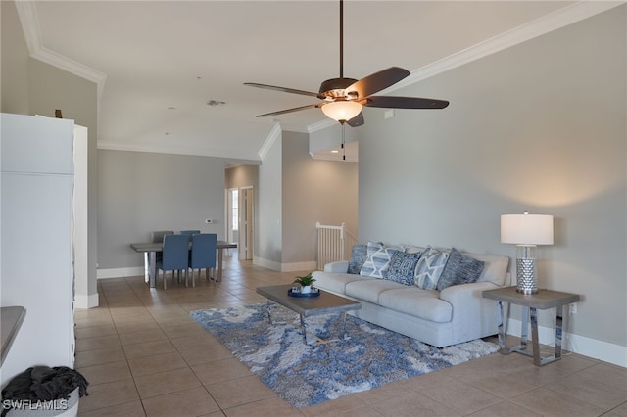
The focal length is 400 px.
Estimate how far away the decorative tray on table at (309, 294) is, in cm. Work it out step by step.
Edges: (287, 292), (320, 292)
Physical span ≈ 34.0 cm
Apparent span = 320 - 287 = 33 px
Depth = focal length * physical span / apparent span = 400 * 34.0 / 33 = 412.1 cm
